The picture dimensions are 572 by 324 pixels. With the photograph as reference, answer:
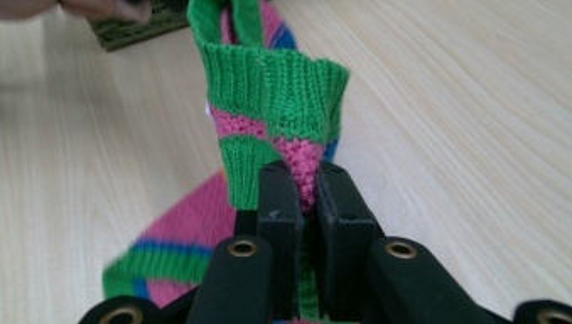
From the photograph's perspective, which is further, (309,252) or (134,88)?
(134,88)

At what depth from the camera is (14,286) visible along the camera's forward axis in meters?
0.215

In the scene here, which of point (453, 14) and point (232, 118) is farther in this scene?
point (453, 14)

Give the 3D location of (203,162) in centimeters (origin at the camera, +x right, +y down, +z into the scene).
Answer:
(-6.0, 0.1, 26.1)

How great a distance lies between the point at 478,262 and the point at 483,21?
0.729 ft

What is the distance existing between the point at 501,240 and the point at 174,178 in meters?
0.211

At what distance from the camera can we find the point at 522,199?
23.7 centimetres

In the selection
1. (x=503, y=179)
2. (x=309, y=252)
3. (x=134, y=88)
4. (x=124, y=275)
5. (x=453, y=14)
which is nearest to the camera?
(x=309, y=252)

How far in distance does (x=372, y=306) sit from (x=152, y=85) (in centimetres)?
28.2

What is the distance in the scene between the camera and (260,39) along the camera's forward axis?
16.7 centimetres

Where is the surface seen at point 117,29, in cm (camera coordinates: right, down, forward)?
(-15.2, -11.9, 31.9)

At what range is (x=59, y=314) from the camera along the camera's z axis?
206 millimetres

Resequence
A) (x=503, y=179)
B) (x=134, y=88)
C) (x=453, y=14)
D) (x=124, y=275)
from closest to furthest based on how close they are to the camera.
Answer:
1. (x=124, y=275)
2. (x=503, y=179)
3. (x=134, y=88)
4. (x=453, y=14)

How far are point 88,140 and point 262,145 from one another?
8.12 inches

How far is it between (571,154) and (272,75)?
24.3 centimetres

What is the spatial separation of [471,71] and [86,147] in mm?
307

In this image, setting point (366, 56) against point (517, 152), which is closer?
point (517, 152)

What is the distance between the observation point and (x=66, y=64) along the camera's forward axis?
32.4cm

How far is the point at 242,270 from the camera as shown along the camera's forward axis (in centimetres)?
6.3

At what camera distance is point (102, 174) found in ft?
0.845

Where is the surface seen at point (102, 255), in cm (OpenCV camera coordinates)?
(-11.7, 6.0, 22.4)

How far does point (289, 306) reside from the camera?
0.256 feet

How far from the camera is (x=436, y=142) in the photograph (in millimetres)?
262
